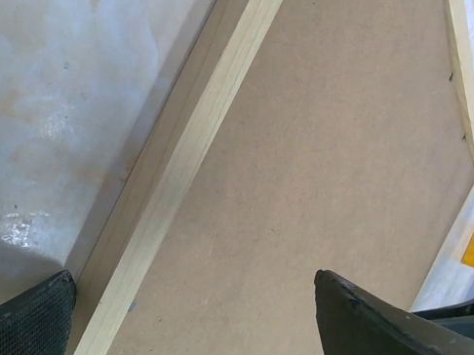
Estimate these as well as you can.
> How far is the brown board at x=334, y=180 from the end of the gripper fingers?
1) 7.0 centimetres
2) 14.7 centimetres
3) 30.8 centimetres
2
